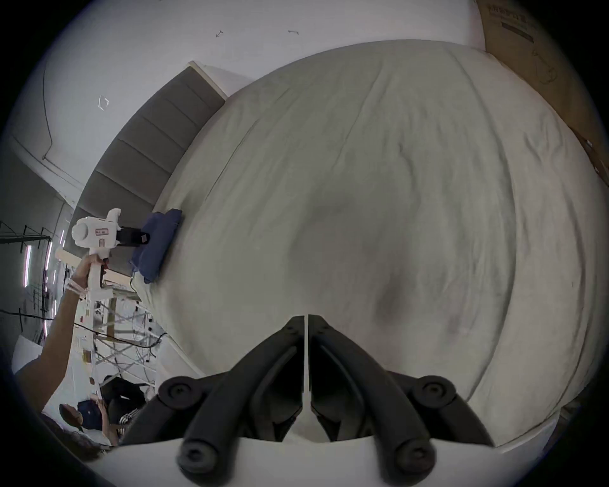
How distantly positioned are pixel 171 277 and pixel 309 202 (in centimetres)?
31.3

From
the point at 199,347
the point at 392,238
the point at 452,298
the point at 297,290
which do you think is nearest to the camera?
the point at 452,298

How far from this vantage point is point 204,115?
2.378 ft

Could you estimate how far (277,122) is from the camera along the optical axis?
324 millimetres

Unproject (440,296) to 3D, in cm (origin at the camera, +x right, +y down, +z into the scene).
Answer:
(11.0, 4.3, 11.5)

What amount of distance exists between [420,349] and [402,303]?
0.138ft

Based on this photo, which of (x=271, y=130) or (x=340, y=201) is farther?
(x=271, y=130)

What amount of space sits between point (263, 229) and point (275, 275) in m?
0.064

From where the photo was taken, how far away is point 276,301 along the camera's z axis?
0.180 metres

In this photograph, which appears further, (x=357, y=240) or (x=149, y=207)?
(x=149, y=207)

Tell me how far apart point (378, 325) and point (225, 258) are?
20.6cm

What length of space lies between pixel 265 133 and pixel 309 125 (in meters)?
0.113

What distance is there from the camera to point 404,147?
0.576 feet

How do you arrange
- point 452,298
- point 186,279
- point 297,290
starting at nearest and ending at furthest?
point 452,298 → point 297,290 → point 186,279

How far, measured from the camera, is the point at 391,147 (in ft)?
0.603

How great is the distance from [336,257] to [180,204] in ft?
1.454

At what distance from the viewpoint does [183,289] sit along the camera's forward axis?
0.868 ft

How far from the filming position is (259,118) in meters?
0.378

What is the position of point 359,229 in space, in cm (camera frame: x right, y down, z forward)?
(5.3, -1.4, 16.8)

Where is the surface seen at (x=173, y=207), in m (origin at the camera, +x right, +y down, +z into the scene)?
(-0.382, -0.105, 0.428)

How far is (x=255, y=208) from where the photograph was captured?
9.64 inches

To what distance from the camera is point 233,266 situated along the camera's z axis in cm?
22.5
